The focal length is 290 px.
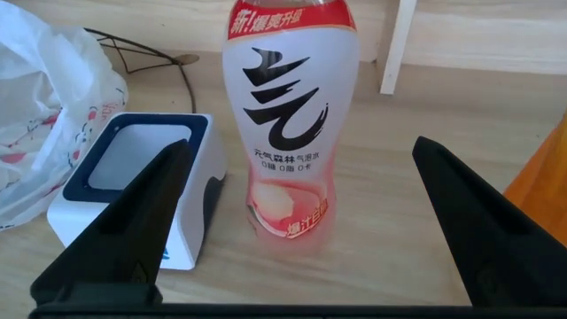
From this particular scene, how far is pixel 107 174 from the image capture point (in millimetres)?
216

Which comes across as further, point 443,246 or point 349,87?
point 443,246

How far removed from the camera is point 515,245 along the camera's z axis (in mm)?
74

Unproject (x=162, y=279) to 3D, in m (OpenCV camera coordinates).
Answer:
(-0.091, 0.091, 0.219)

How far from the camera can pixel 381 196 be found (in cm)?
26.9

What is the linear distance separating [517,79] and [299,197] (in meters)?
0.422

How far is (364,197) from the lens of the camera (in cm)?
26.9

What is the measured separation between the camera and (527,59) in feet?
1.338

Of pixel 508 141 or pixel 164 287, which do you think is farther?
pixel 508 141

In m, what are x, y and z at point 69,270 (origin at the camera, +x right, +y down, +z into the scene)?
(-0.048, 0.025, 0.065)

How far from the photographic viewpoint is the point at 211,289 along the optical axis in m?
0.213

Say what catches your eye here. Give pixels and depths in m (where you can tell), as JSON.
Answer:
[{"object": "scanner", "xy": [132, 190]}, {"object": "pink drink bottle", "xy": [287, 124], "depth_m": 0.129}]

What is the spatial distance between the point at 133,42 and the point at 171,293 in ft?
1.610

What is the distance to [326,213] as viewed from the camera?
190 mm

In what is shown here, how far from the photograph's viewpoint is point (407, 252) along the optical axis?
0.228 m

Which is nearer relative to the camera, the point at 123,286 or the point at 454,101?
the point at 123,286

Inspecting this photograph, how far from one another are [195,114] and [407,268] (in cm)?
21.3

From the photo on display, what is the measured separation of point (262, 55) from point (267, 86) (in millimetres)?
12
